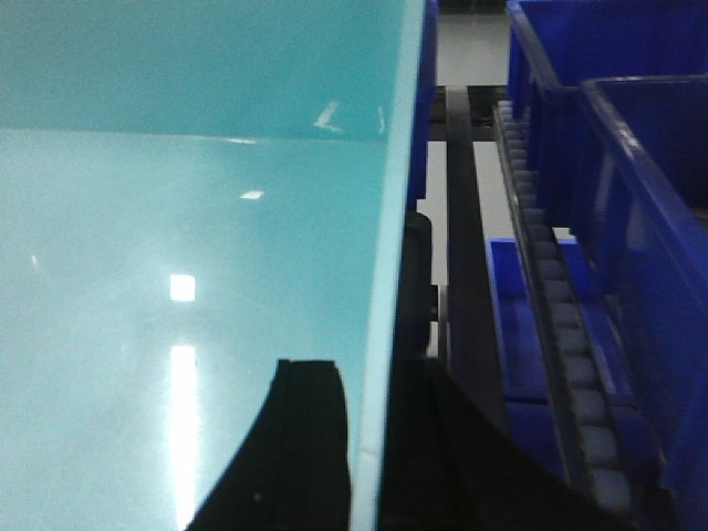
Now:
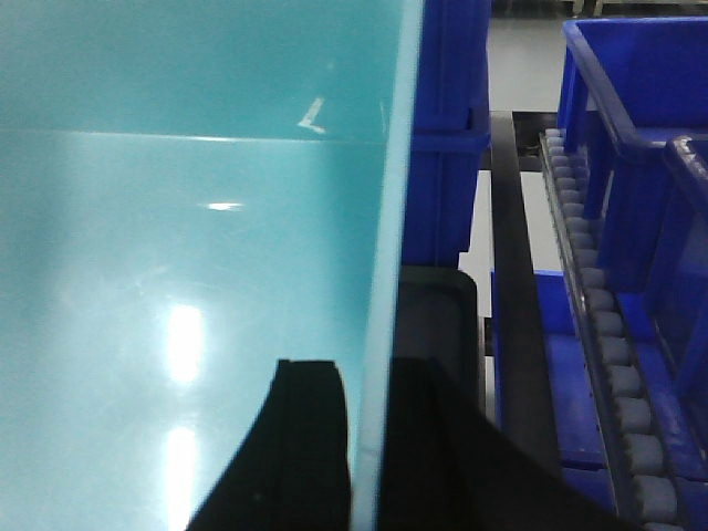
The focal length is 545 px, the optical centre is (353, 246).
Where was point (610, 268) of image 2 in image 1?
[546, 207]
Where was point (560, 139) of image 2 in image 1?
[510, 109]
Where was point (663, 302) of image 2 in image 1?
[585, 223]
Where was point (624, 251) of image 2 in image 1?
[554, 186]
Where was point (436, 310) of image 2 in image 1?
hidden
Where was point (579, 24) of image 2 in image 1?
[520, 3]
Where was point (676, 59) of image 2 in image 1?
[608, 33]
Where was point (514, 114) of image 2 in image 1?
[470, 88]
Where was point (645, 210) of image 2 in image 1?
[568, 147]
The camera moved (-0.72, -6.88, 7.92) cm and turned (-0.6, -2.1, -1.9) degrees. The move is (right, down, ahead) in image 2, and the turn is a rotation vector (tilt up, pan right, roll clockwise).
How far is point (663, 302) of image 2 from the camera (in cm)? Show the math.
Match in image 1: (585, 223)
Lens distortion: small
With the camera's turn undone = (585, 223) rotated by (0.6, 2.1, 1.9) degrees = (610, 225)
Parallax in y = 225 − 302 = -77 px
Pixels from centre = 225 − 246 = -21 px
Depth = (focal length × move down − pixels from centre × move ahead) / parallax = (545 × (-6.88) − (-21) × 7.92) / (-77) = (-3749.6 − (-166.32)) / (-77) = -3583.28 / (-77) = 46.5 cm
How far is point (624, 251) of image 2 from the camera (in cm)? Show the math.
Match in image 1: (554, 186)
Lens distortion: small
With the camera's turn undone = (554, 186) rotated by (0.6, 2.1, 1.9) degrees = (579, 186)
Parallax in y = 186 − 251 = -65 px
Pixels from centre = 186 − 246 = -60 px
Depth = (focal length × move down − pixels from centre × move ahead) / parallax = (545 × (-6.88) − (-60) × 7.92) / (-65) = (-3749.6 − (-475.2)) / (-65) = -3274.4 / (-65) = 50.4 cm
